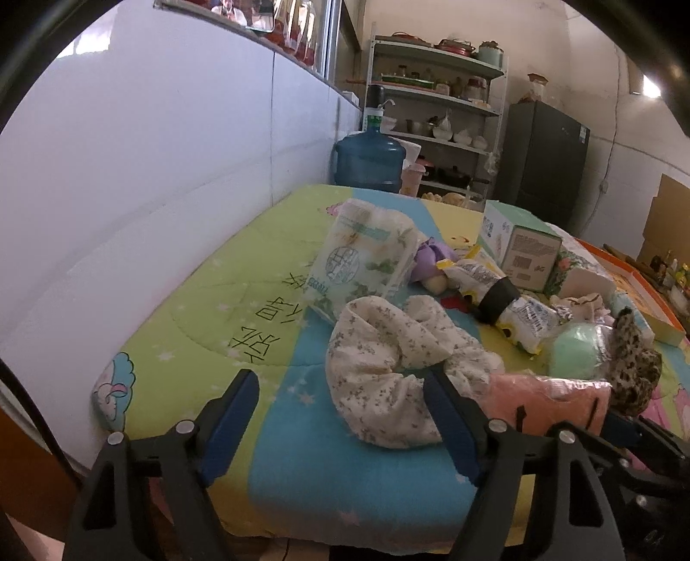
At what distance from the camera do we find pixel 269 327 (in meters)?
0.172

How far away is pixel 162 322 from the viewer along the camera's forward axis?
0.165m

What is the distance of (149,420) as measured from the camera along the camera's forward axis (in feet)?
0.346

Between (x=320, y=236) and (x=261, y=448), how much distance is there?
0.232m

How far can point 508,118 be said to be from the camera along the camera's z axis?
1.474m

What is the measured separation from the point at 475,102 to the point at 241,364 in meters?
2.170

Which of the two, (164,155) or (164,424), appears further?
(164,155)

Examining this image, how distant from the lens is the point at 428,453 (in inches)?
4.21

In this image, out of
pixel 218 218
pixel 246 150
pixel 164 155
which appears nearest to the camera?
pixel 164 155

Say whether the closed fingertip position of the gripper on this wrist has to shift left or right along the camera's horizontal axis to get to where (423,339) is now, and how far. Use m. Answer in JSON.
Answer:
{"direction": "right", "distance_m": 0.041}

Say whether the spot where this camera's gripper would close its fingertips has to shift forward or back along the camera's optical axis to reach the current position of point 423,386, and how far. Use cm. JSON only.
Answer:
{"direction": "back", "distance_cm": 1.8}

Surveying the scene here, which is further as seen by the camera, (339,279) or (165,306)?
(165,306)

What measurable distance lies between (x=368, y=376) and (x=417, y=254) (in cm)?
12.9

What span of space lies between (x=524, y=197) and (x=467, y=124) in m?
0.752

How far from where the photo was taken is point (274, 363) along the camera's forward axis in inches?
5.84

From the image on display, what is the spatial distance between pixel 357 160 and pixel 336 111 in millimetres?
205

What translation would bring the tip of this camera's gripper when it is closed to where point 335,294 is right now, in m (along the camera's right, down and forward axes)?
(-0.004, -0.039, 0.030)

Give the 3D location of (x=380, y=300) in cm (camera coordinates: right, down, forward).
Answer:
(1.9, 0.0, 13.0)

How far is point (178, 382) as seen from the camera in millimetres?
128

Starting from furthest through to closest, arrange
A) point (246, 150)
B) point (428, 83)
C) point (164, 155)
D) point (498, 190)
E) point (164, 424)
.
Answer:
point (498, 190) > point (428, 83) > point (246, 150) > point (164, 155) > point (164, 424)

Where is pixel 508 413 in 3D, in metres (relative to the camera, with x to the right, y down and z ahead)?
(0.079, 0.053, 0.099)

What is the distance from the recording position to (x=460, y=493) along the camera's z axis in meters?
0.089

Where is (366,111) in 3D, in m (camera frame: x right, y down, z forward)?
(0.088, -0.688, 0.782)

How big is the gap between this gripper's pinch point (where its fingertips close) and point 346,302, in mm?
43

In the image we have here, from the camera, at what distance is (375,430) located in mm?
106

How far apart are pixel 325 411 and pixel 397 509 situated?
0.061m

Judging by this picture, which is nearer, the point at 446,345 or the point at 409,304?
the point at 446,345
